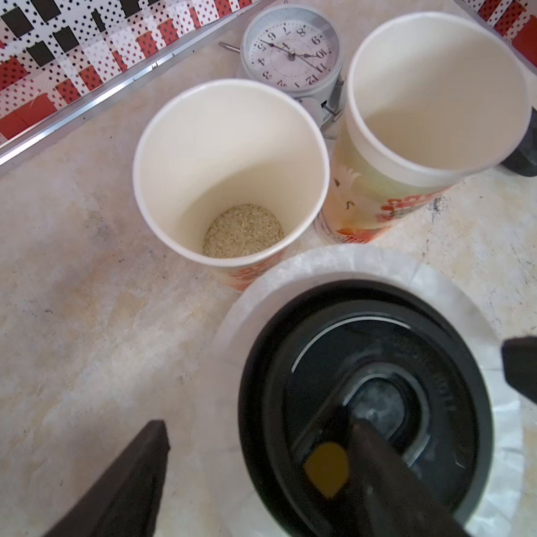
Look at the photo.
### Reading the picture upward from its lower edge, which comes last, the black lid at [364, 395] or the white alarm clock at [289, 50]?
The white alarm clock

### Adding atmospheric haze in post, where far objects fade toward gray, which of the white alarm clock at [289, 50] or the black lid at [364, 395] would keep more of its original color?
The black lid

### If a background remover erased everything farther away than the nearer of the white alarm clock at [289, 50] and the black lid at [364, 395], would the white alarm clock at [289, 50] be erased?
Yes

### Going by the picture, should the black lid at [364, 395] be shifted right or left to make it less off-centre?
Left

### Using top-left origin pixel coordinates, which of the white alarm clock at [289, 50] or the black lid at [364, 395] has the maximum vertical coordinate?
The black lid

